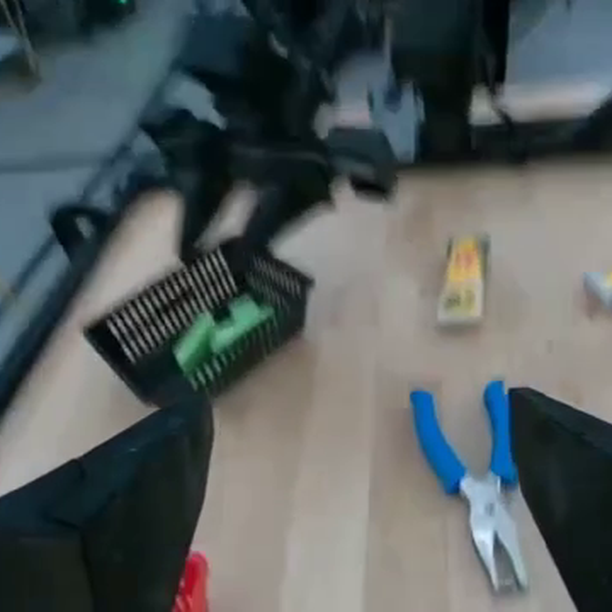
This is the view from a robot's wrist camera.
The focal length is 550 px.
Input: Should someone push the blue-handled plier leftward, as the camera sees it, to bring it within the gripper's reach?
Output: yes
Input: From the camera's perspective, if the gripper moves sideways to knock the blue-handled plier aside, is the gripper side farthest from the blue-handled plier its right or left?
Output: left
